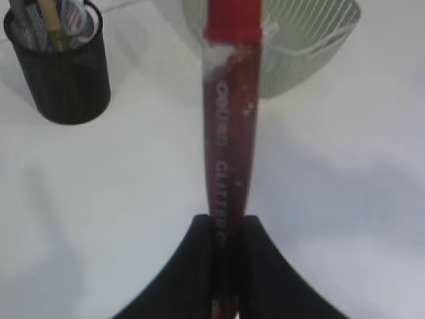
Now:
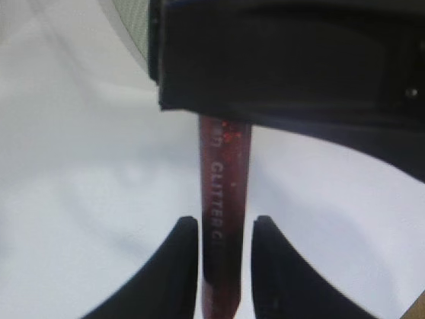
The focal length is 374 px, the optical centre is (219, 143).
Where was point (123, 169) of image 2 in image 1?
hidden
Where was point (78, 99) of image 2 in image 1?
[185, 128]
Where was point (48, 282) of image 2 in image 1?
hidden
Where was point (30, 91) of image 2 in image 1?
[145, 132]
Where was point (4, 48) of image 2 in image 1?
[117, 101]
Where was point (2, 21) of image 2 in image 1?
[109, 79]
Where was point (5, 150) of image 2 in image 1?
[138, 187]
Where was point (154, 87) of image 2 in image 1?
hidden
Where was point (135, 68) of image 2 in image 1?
hidden
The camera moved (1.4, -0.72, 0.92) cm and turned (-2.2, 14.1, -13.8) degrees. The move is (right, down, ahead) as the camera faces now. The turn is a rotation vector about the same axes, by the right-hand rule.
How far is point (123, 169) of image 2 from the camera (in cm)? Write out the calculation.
Match in image 1: hidden, so can't triangulate
Estimated depth ≈ 38.3 cm
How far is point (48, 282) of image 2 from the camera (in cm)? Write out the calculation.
Match in image 1: hidden, so can't triangulate
Estimated depth ≈ 30.8 cm
